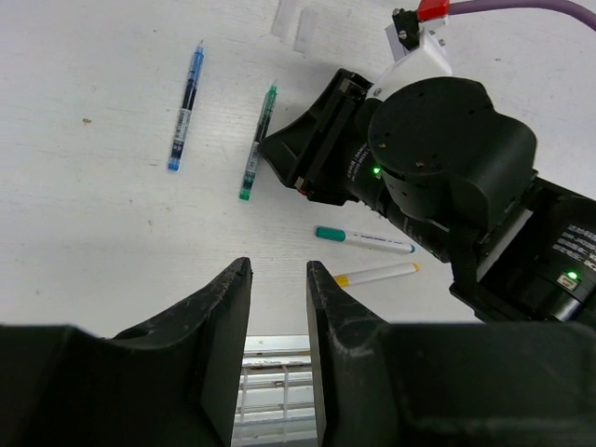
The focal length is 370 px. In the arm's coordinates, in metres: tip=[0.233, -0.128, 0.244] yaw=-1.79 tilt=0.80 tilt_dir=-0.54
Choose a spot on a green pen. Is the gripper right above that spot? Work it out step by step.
Green pen: at (270, 98)
Spot straight below the gripper: (216, 213)
Error right in the image ≈ 0.055 m
Error up in the image ≈ 0.114 m
Image right, in the arm's axes = (cos(yaw), sin(yaw)) = (cos(-1.79), sin(-1.79)) = (-0.217, -0.976)
Image up, in the arm's axes = (-sin(yaw), cos(yaw)) = (0.976, -0.217)
Move = error right · image right + error up · image up = 0.055 · (-0.217, -0.976) + 0.114 · (0.976, -0.217) = (0.099, -0.078) m
Goal = tip + move = (0.233, -0.128) + (0.099, -0.078) = (0.332, -0.206) m
Length of the move = √(0.099² + (-0.078)²) = 0.126 m
Lined up (within 0.02 m)? 0.126 ≥ 0.02, so no
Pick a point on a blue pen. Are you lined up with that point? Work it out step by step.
Blue pen: at (182, 123)
Spot straight below the gripper: (216, 213)
Error right in the image ≈ -0.030 m
Error up in the image ≈ 0.088 m
Image right, in the arm's axes = (cos(yaw), sin(yaw)) = (cos(-1.79), sin(-1.79)) = (-0.217, -0.976)
Image up, in the arm's axes = (-sin(yaw), cos(yaw)) = (0.976, -0.217)
Move = error right · image right + error up · image up = -0.030 · (-0.217, -0.976) + 0.088 · (0.976, -0.217) = (0.092, 0.010) m
Goal = tip + move = (0.233, -0.128) + (0.092, 0.010) = (0.325, -0.118) m
Length of the move = √(0.092² + 0.010²) = 0.093 m
Lined up (within 0.02 m)? 0.093 ≥ 0.02, so no
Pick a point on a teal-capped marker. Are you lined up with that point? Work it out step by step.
Teal-capped marker: at (352, 237)
Spot straight below the gripper: (216, 213)
Error right in the image ≈ 0.146 m
Error up in the image ≈ -0.030 m
Image right, in the arm's axes = (cos(yaw), sin(yaw)) = (cos(-1.79), sin(-1.79)) = (-0.217, -0.976)
Image up, in the arm's axes = (-sin(yaw), cos(yaw)) = (0.976, -0.217)
Move = error right · image right + error up · image up = 0.146 · (-0.217, -0.976) + (-0.030) · (0.976, -0.217) = (-0.061, -0.136) m
Goal = tip + move = (0.233, -0.128) + (-0.061, -0.136) = (0.172, -0.264) m
Length of the move = √((-0.061)² + (-0.136)²) = 0.149 m
Lined up (within 0.02 m)? 0.149 ≥ 0.02, so no
